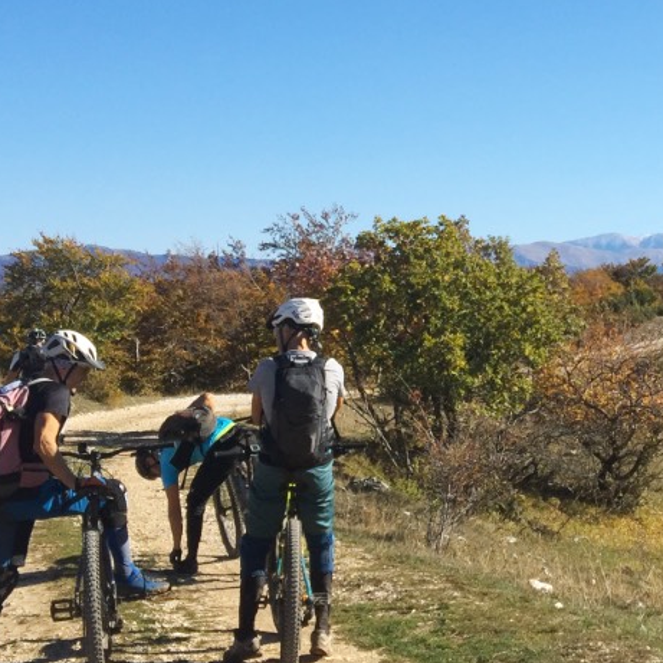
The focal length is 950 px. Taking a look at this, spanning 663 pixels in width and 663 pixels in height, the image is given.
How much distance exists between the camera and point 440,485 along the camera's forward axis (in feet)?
40.2

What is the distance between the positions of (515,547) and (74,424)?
12.3 metres

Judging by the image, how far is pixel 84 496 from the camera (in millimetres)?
5068

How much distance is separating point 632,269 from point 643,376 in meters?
50.8

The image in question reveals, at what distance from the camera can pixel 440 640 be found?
578 centimetres

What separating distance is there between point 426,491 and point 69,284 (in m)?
20.3

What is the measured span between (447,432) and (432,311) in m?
2.16

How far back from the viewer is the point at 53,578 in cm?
775

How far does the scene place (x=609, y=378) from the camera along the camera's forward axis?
20502mm

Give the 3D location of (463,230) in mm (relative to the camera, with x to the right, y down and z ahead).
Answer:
(2875, -2185, 20747)

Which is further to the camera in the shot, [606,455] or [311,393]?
[606,455]

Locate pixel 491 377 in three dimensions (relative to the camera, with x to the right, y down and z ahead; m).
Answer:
(2.83, 0.82, 16.83)

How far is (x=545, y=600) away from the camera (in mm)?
6657

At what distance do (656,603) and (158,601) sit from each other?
406 centimetres

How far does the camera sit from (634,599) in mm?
7861

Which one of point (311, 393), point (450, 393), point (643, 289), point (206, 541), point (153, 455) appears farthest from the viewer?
point (643, 289)

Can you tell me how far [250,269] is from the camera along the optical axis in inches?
1810

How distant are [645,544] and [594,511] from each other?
94.2 inches

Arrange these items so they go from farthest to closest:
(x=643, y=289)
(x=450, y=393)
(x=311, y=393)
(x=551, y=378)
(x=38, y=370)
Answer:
(x=643, y=289) → (x=551, y=378) → (x=450, y=393) → (x=38, y=370) → (x=311, y=393)

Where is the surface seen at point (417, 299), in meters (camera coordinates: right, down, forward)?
(1.54, -0.56, 17.00)

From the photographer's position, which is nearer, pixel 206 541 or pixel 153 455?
pixel 153 455

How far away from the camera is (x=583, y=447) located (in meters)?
21.0
